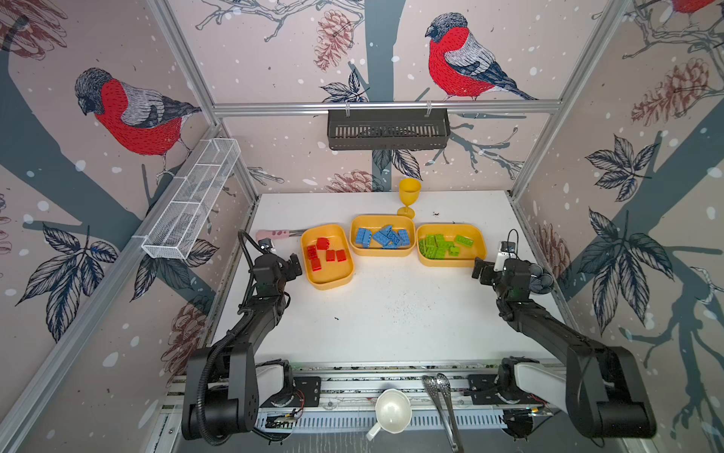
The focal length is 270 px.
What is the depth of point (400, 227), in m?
1.11
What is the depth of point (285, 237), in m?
1.08
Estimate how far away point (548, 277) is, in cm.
91.8
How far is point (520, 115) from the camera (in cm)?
101.3
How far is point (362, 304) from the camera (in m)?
0.91
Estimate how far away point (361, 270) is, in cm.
100.2
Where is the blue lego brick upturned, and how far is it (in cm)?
(363, 235), 106.8 cm
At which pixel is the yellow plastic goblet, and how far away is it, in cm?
(410, 189), 106.2 cm
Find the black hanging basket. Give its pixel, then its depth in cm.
(428, 128), 97.9 cm
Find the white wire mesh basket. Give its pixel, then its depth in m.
(203, 176), 0.872 m
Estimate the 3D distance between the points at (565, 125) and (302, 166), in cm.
102.4
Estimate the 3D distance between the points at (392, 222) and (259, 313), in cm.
63.8
